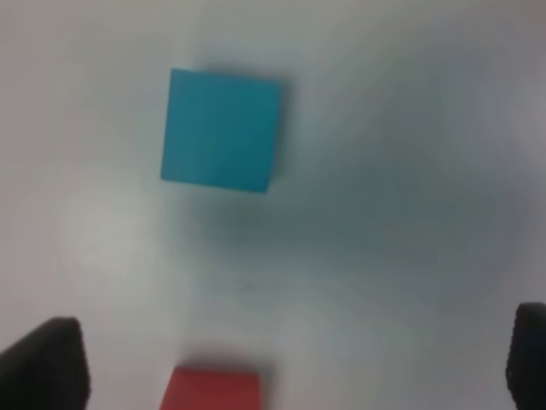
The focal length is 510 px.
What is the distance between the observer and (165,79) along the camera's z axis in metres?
0.220

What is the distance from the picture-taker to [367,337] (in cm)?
23.2

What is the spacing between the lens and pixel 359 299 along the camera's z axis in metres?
0.231

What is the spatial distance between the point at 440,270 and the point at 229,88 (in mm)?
125

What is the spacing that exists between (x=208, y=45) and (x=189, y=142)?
0.194ft

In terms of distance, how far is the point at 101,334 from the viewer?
226 mm

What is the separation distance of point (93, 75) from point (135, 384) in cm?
13.5

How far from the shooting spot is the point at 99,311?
22.5cm

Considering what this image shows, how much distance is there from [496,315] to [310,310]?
84 millimetres

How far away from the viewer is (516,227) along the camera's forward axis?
232 mm

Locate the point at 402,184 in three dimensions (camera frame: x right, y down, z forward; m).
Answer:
(0.058, -0.010, 0.228)

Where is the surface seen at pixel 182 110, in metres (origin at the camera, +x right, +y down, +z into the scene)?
(-0.031, -0.034, 0.182)

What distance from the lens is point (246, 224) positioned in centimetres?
22.6

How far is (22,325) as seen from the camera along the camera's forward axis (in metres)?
0.224

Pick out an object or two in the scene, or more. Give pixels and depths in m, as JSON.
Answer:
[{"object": "teal cube", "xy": [223, 129], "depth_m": 0.183}, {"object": "red cube", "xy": [210, 388], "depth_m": 0.216}]
